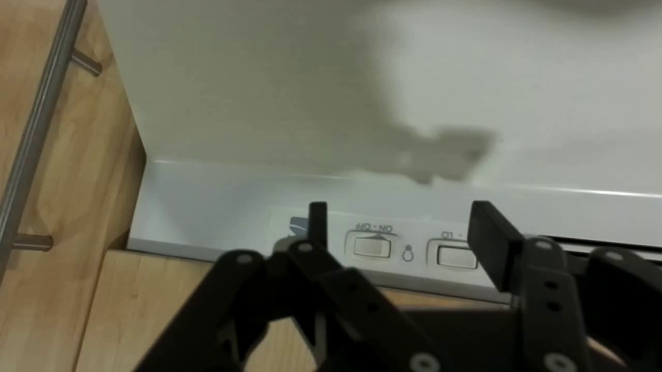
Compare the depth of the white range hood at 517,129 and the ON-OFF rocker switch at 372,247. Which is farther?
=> the ON-OFF rocker switch
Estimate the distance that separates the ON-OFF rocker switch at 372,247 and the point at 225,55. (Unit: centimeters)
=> 12.6 centimeters
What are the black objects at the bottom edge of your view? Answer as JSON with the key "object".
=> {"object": "gripper fingers"}
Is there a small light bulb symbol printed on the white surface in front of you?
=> Yes, a small light bulb symbol is printed between the two switches.
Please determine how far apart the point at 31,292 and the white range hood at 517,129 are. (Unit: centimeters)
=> 30.4 centimeters
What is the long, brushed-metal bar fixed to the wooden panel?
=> It is a cabinet handle.
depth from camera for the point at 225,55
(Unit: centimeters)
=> 17.1 centimeters
